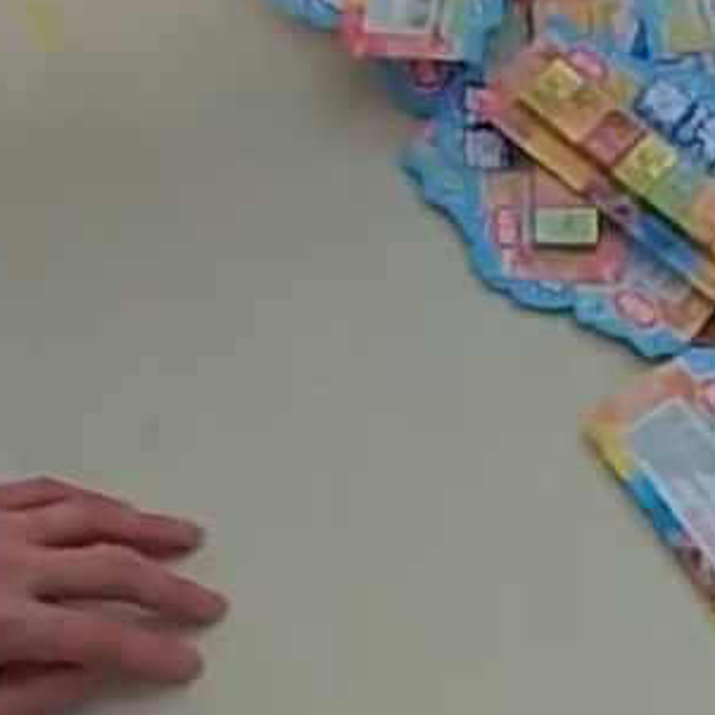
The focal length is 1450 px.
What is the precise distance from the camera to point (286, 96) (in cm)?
65.8

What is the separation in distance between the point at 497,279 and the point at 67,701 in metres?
0.250

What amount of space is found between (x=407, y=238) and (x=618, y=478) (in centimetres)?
13.6

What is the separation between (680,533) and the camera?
0.585 metres

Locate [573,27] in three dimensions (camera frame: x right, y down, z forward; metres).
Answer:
(0.098, -0.150, 0.657)

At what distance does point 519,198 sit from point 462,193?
2.5 cm

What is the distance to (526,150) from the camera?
637 millimetres

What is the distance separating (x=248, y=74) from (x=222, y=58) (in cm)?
1.5

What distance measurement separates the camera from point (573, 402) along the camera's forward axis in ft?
1.981

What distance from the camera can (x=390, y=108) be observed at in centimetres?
65.7

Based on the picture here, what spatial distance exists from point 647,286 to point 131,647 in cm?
26.3

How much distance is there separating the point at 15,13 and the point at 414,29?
0.189 m

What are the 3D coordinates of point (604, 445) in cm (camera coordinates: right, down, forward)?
(9.9, 3.5, 59.9)

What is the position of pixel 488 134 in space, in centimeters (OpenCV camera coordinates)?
(5.8, -9.9, 64.4)

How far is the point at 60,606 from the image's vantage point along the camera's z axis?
0.509 m

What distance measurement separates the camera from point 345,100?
25.81 inches

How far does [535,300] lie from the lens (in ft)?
2.052

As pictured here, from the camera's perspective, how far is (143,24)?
0.666 metres
